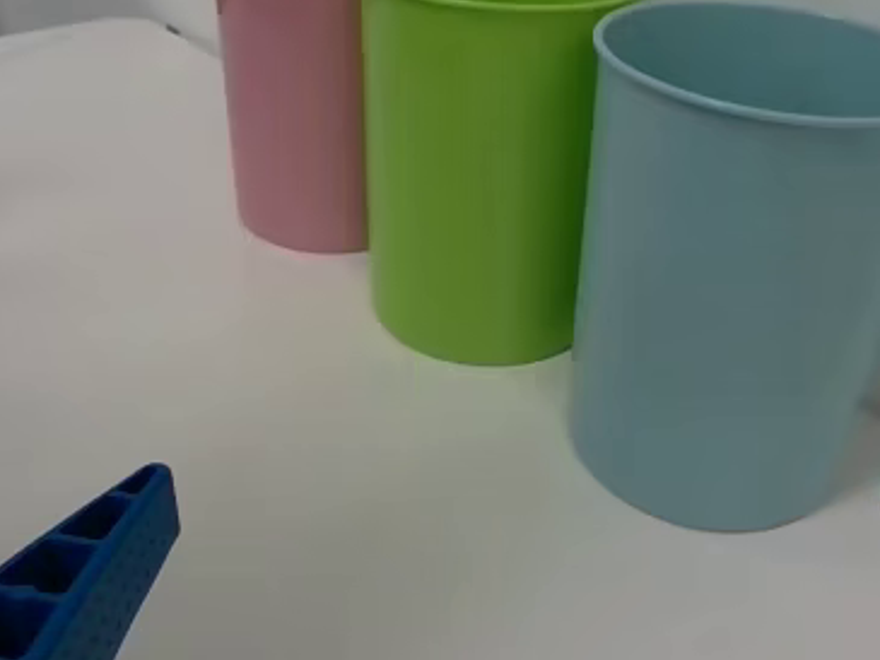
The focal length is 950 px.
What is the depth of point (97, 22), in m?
1.08
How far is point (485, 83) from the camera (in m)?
0.48
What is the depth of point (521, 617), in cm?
41.5
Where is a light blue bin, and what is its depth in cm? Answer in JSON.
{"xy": [751, 220], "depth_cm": 38.2}
